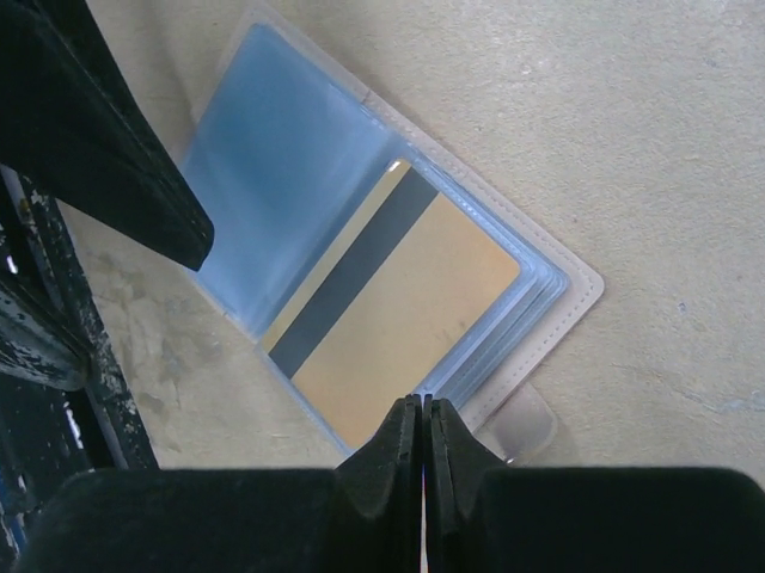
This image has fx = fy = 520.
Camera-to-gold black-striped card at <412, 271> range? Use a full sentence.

The gold black-striped card at <412, 271> sits 165 mm from the camera.

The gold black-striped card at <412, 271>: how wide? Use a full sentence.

The span of the gold black-striped card at <412, 271> from edge to edge is 54 mm.

